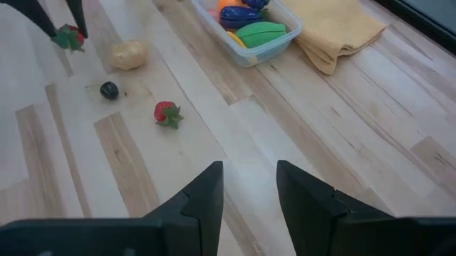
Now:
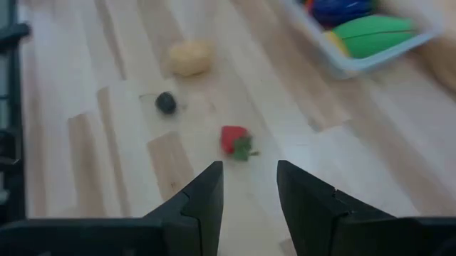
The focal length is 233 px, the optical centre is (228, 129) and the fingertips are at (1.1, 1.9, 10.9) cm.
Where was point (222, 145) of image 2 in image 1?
[156, 117]
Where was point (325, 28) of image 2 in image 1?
[230, 30]
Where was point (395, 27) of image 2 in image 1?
[274, 28]
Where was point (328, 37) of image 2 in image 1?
[230, 35]
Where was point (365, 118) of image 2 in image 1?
[264, 93]
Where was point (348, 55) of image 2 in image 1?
[244, 46]
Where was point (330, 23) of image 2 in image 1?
[233, 27]
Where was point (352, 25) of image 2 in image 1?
[247, 27]
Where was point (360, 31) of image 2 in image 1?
[253, 31]
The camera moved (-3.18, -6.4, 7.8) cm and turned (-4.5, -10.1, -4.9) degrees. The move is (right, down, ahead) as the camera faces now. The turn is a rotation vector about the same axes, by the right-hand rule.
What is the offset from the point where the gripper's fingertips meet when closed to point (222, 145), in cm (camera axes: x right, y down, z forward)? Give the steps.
Same point in image 1: (156, 117)
Lens distortion: small
Corrected for the turn = (156, 117) rotated by (4.5, 10.1, 4.9) degrees = (201, 95)
Disparity in y = 95 - 145 = -50 px
Pixels from centre = 95 - 129 = -34 px
Depth = (focal length · move down - pixels from centre · move ahead) / disparity = (233 · (-6.4) - (-34) · 7.8) / (-50) = (-1491.2 - (-265.2)) / (-50) = -1226 / (-50) = 24.5 cm
Right of the camera = (x - centre x) · depth / focal length = (222 - 228) · 24.5 / 233 = -0.6 cm
Down from the camera = (y - centre y) · depth / focal length = (145 - 129) · 24.5 / 233 = 1.7 cm
Offset = (right, down, depth) - fingertips = (-0.6, 1.7, 24.5) - (1.1, 1.9, 10.9) = (-1.7, -0.2, 13.6) cm
If I closed now, would that point be between the fingertips? no
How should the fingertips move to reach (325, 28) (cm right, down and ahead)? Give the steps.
Same point in image 1: (230, 30)
Lens distortion: small
Corrected for the turn = (230, 30) rotated by (4.5, 10.1, 4.9) degrees = (282, 8)
Disparity in x = 282 - 325 = -43 px
Pixels from centre = 282 - 228 = 54 px
Depth = (focal length · move right - pixels from centre · move ahead) / disparity = (233 · (-3.18) - 54 · 7.8) / (-43) = (-740.94 - 421.2) / (-43) = -1162.14 / (-43) = 27.0 cm
Right of the camera ≈ 11.4 cm
Down from the camera ≈ -11.9 cm
Offset = (right, down, depth) - fingertips = (11.4, -11.9, 27.0) - (1.1, 1.9, 10.9) = (10.3, -13.8, 16.1) cm
If I closed now, would that point be between the fingertips? no
